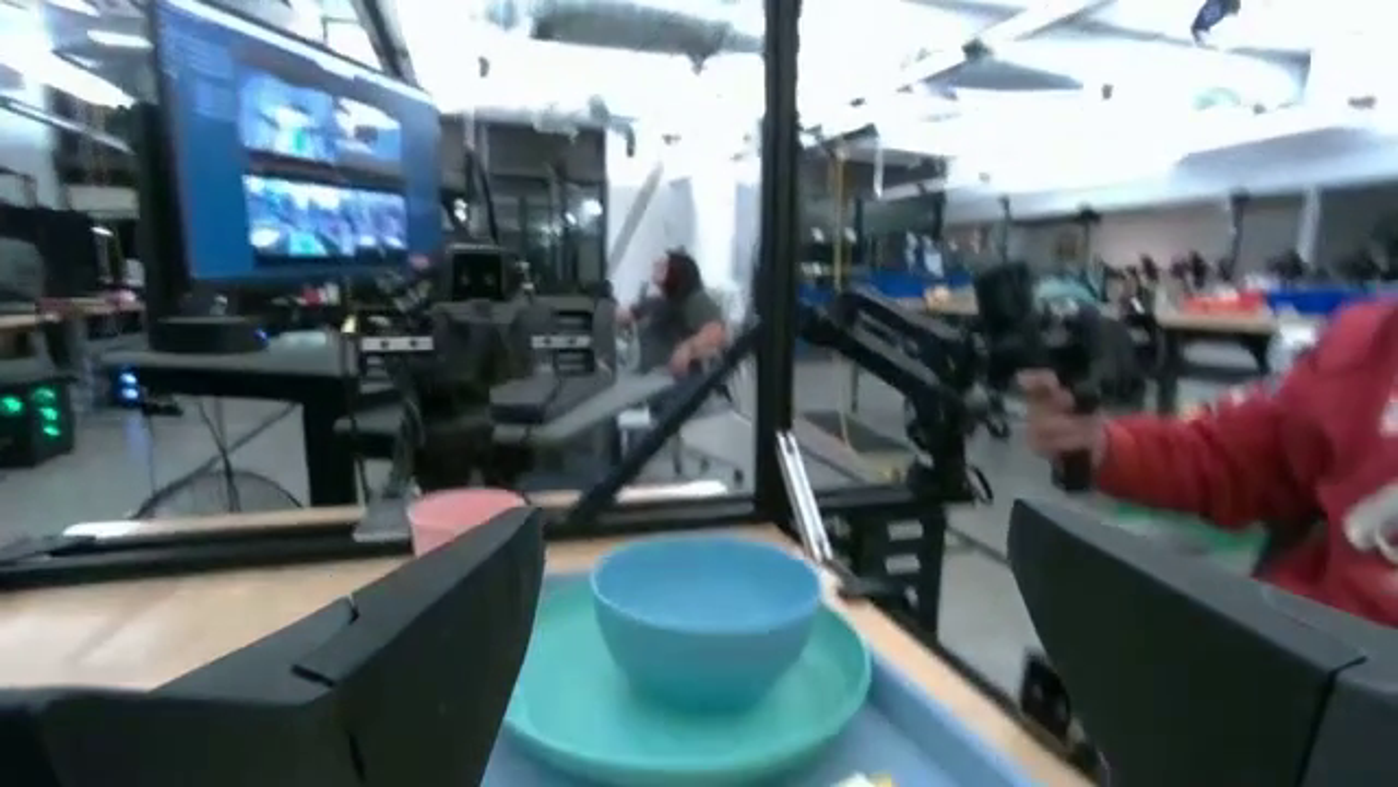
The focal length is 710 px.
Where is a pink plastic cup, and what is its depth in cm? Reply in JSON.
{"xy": [448, 512], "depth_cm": 52.7}
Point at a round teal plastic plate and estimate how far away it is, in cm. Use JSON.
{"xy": [614, 739], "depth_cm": 40.6}
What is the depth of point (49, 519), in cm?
314.8
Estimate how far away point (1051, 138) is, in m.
4.807
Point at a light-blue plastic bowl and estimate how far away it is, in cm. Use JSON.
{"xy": [706, 600], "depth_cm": 50.0}
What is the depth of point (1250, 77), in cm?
427.1
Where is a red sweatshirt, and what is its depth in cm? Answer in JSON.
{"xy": [1283, 460], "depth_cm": 62.2}
